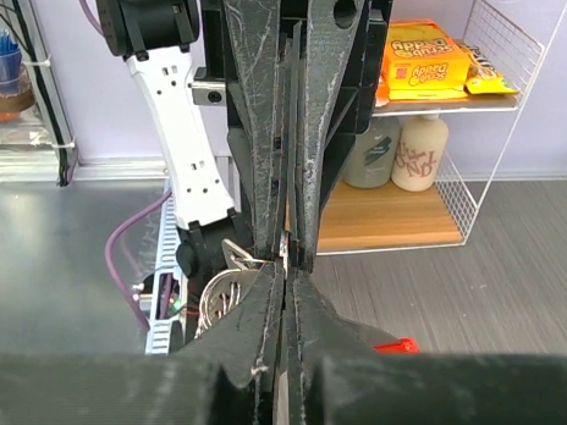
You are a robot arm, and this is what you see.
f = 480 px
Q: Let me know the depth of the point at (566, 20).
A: 29.9 in
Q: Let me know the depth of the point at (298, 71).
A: 5.9 in
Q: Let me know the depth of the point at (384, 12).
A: 7.1 in
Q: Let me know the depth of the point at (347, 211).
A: 30.7 in
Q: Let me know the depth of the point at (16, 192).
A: 31.3 in
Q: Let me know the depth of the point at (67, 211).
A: 30.1 in
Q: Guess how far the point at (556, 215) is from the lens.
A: 32.3 in
